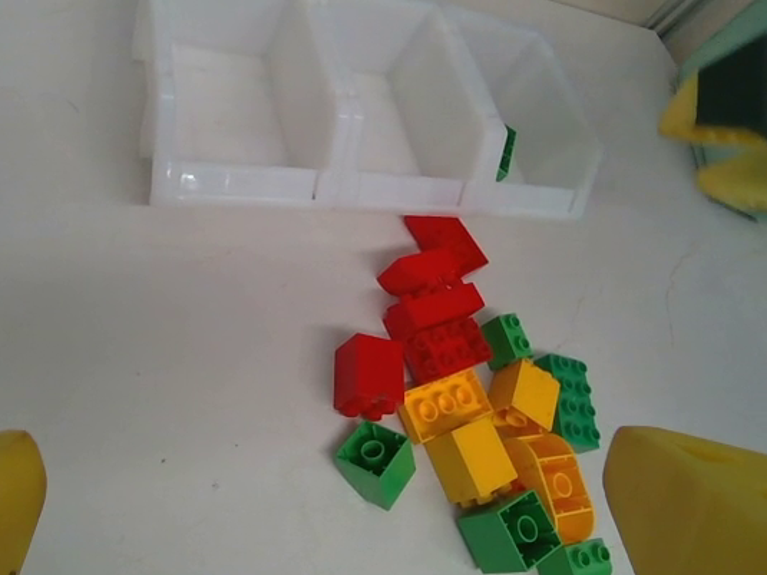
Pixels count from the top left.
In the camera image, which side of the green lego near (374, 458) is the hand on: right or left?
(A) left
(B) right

A

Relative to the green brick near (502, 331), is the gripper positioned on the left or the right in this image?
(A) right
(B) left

B

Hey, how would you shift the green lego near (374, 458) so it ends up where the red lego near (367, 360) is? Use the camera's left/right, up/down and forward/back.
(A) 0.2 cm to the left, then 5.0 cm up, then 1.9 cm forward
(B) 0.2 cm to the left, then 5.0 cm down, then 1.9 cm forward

A

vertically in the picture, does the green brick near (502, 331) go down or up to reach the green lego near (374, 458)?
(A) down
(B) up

A

